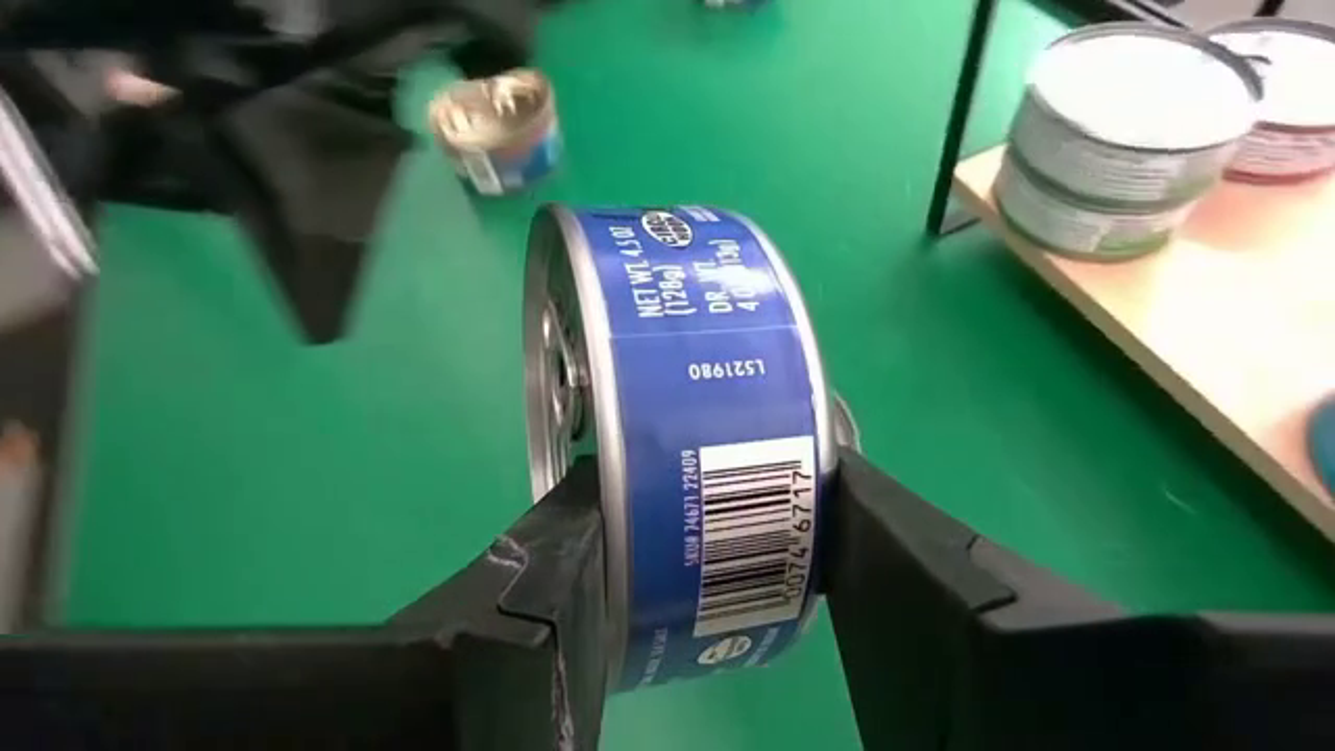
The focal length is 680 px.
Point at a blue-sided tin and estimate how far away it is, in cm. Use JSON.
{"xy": [674, 376], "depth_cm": 8.8}
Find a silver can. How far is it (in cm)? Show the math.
Position in the image: (1133, 124)
Edge pixels: (1035, 65), (1228, 161)
Apparent size = √((1228 − 1035)² + (161 − 65)²) = 216 px
True size ≈ 8.2 cm
Depth = focal length × true size ÷ apparent size = 680 × 8.2 ÷ 216 = 25.8 cm
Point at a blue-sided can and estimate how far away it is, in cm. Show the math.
Position in the image: (493, 113)
Edge pixels: (443, 145), (558, 121)
Apparent size = √((558 − 443)² + (145 − 121)²) = 117 px
True size ≈ 7.5 cm
Depth = focal length × true size ÷ apparent size = 680 × 7.5 ÷ 117 = 43.6 cm
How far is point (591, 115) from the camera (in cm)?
50.1
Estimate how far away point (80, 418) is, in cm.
40.5
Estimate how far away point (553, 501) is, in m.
0.085
